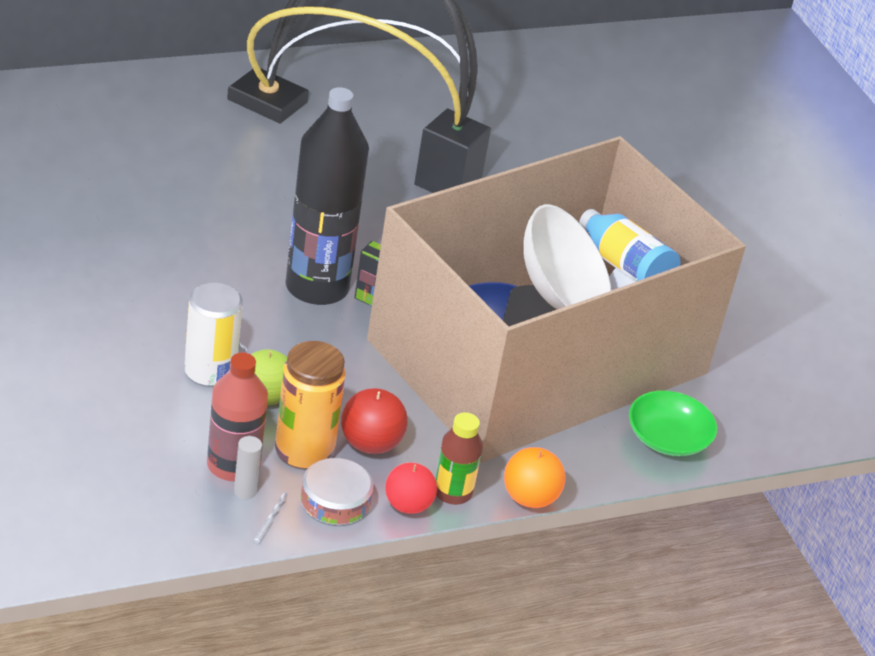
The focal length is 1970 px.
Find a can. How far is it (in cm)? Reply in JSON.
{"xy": [337, 491], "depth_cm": 234.0}
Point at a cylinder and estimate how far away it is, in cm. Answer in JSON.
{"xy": [247, 467], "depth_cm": 232.3}
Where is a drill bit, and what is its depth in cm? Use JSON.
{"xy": [269, 519], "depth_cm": 232.8}
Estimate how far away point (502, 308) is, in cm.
261.6
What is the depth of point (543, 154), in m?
2.988
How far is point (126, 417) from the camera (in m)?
2.437
